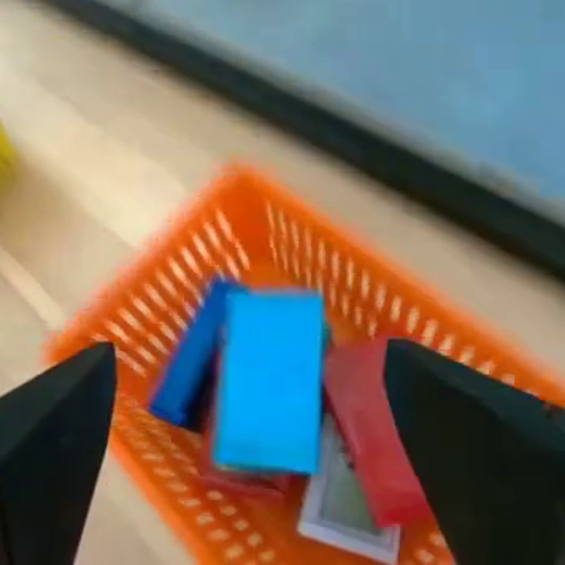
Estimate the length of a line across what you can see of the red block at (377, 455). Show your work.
Real span ≈ 5.8 cm
Endpoints: (349, 346), (396, 526)
Apparent span = sqrt((396 - 349)^2 + (526 - 346)^2) = 186 px
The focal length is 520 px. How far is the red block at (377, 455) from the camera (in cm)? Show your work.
Distance = focal length * real span / apparent span = 520 * 5.8 / 186 = 16.2 cm
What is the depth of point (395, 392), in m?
0.10
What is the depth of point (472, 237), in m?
0.22
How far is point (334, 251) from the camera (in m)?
0.18
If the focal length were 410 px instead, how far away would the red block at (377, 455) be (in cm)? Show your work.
Distance = focal length * real span / apparent span = 410 * 5.8 / 186 = 12.8 cm
